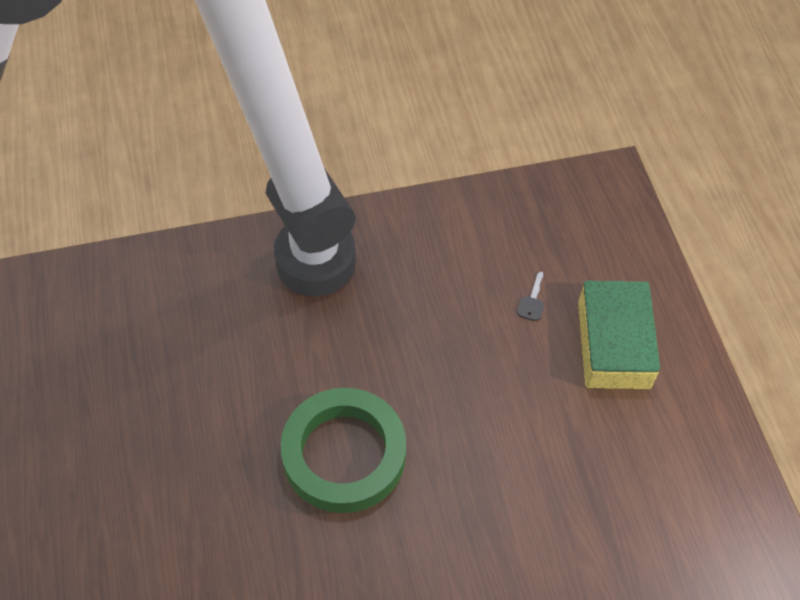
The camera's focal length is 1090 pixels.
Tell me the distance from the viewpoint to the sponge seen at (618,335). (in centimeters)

Looks like 101.0 cm.

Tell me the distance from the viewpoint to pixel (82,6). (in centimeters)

Around 225.8 cm.

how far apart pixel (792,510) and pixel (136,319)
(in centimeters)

Close to 63.6 cm.

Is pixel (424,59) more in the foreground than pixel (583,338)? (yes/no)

No

